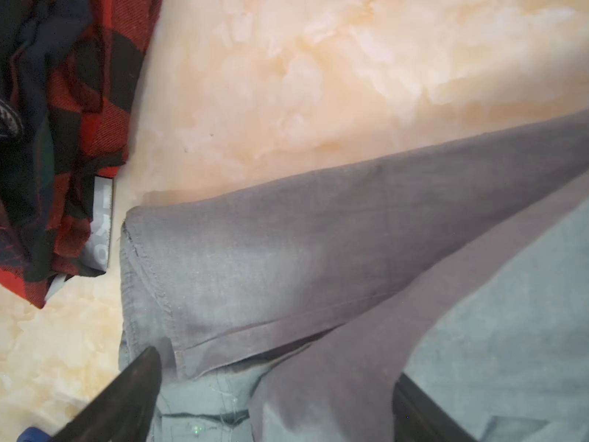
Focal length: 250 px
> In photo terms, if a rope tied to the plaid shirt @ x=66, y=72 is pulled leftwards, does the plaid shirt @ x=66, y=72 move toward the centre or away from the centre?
away from the centre
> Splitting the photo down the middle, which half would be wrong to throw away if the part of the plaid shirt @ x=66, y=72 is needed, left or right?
left
